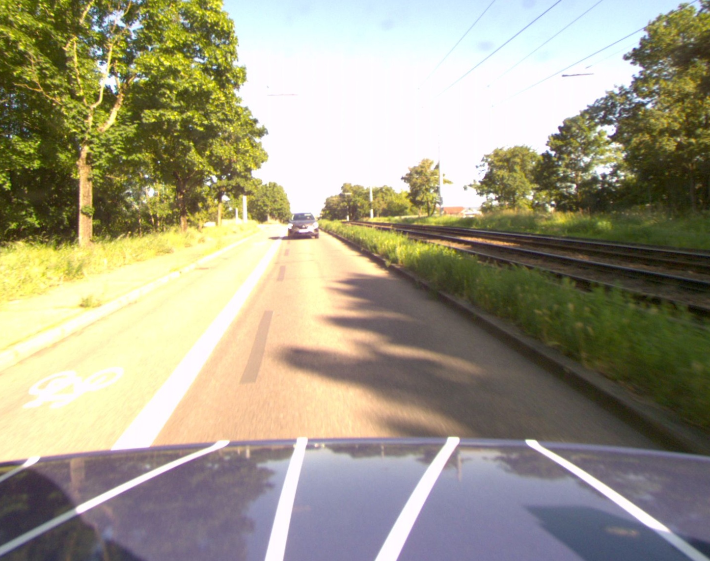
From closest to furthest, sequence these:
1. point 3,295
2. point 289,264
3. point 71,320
point 71,320
point 3,295
point 289,264

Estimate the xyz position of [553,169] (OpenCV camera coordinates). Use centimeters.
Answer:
(1748, -1012, 4145)

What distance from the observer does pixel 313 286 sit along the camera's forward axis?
393 inches

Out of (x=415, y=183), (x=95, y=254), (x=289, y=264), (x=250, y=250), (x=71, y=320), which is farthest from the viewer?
(x=415, y=183)

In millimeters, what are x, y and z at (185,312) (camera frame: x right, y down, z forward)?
(-3045, 572, 7771)

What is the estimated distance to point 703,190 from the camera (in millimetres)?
31369

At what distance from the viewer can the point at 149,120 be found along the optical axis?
38.4 ft

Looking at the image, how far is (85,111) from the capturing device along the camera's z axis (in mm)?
11881

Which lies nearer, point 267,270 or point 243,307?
point 243,307

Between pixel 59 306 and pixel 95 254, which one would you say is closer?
pixel 59 306

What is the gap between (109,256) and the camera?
40.9 feet

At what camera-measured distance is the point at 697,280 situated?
941 cm

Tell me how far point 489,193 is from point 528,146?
24.0 ft

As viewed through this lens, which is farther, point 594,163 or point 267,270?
point 594,163

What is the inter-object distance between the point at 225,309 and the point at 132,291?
106 inches

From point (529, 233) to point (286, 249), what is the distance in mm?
10852

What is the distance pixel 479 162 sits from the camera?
203ft

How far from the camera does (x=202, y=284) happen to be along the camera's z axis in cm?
1069

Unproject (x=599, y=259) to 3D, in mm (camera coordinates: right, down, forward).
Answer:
(6207, -614, 12463)

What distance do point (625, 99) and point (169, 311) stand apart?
1132 inches

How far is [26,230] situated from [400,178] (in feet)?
186

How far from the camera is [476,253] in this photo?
14733 millimetres

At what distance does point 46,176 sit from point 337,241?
1415 cm
